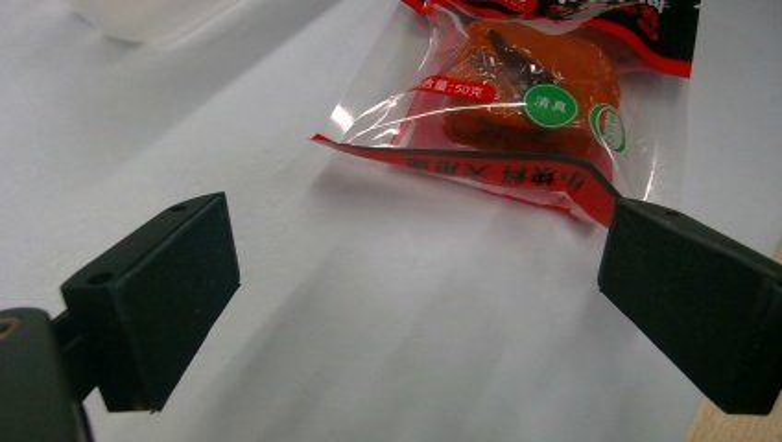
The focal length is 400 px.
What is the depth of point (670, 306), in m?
0.074
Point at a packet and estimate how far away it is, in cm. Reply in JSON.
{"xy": [517, 96], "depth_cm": 12.9}
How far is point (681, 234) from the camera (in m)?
0.071
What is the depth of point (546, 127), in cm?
12.3
